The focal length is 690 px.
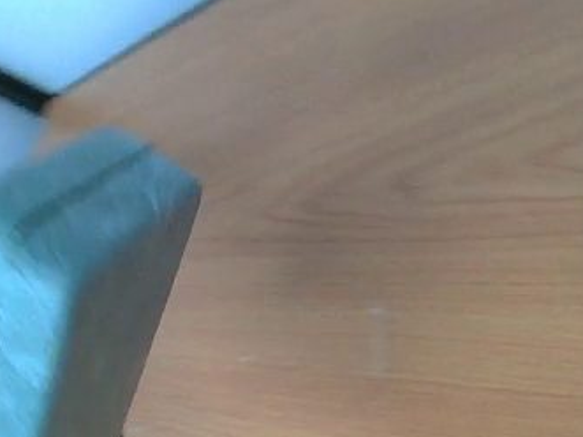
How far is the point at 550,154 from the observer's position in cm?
27.4

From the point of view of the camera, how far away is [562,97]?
280mm

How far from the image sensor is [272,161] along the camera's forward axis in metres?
0.420

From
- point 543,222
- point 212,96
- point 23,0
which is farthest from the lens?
point 23,0

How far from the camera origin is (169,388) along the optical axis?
0.414 m

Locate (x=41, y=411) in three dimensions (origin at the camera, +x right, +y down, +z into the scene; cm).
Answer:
(-5.7, 4.4, 15.3)

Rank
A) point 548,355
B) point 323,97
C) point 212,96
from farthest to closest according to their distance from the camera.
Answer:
point 212,96, point 323,97, point 548,355

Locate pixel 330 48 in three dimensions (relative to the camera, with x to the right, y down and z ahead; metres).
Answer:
(0.022, -0.100, 0.418)

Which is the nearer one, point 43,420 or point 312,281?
point 43,420

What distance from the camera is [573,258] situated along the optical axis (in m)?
0.249

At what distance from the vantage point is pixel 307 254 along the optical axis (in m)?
0.362

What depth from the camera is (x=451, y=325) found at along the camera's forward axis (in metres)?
0.277

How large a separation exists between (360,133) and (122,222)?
0.230 m

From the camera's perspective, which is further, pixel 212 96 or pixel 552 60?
pixel 212 96

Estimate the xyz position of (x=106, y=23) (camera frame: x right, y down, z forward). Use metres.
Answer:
(-0.186, -0.194, 0.701)

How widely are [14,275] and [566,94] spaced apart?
22.5 cm

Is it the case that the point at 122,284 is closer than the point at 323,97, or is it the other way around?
the point at 122,284

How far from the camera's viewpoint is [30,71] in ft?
2.783

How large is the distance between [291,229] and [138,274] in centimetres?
21.9

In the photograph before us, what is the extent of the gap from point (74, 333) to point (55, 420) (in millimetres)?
28

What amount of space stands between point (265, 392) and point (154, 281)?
0.183 m

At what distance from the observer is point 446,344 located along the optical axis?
27.6cm

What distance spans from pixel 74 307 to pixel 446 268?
18.6cm
